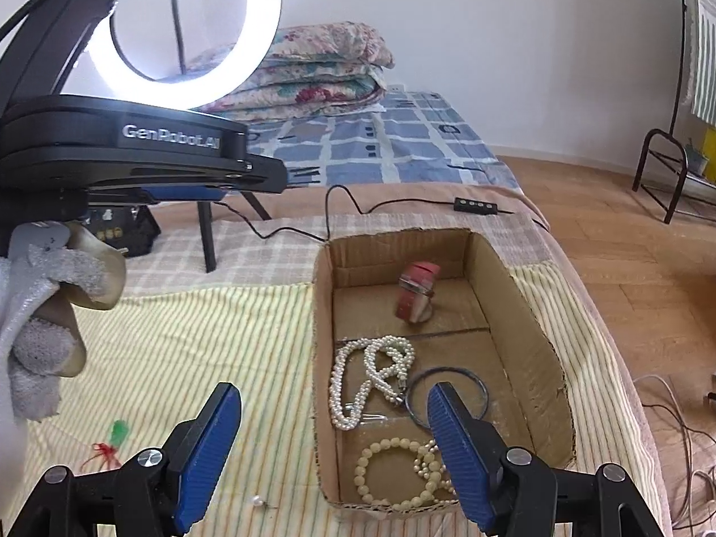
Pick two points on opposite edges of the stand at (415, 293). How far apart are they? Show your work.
Real span ≈ 5.9 cm
Edge pixels: (409, 324), (422, 261)
Span in pixels = √((422 - 409)² + (324 - 261)²) = 64 px
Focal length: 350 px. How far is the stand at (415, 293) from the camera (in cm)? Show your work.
Distance = focal length · real span / span in pixels = 350 · 5.9 / 64 = 32.3 cm
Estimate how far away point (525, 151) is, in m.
1.465
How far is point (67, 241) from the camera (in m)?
0.099
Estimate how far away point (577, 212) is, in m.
1.087
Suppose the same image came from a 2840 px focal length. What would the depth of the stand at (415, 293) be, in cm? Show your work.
Distance = focal length · real span / span in pixels = 2840 · 5.9 / 64 = 261.8 cm
